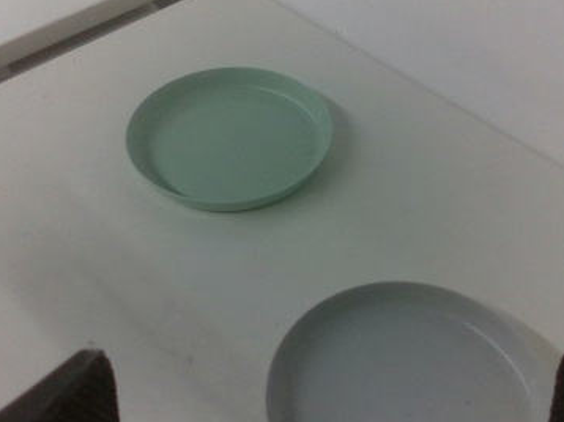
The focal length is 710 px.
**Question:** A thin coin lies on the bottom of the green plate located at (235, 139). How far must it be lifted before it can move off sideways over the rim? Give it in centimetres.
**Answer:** 1.5

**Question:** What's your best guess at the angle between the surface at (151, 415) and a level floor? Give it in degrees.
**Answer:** 0

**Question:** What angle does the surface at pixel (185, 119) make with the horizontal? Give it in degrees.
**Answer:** 0

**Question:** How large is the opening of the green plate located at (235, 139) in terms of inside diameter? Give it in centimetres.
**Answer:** 18.0

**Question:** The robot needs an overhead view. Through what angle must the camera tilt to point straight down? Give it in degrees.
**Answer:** 44

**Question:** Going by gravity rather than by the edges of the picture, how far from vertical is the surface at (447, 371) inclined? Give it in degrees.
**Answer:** 87

